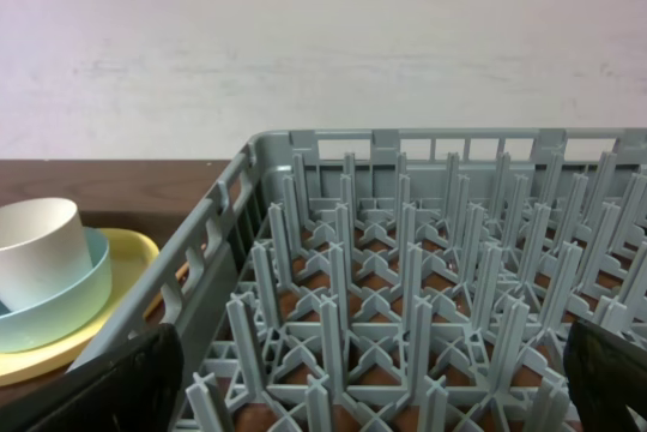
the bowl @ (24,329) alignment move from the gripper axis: left: 0.248 metres; down: 0.121 metres
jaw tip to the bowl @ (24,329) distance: 0.312 metres
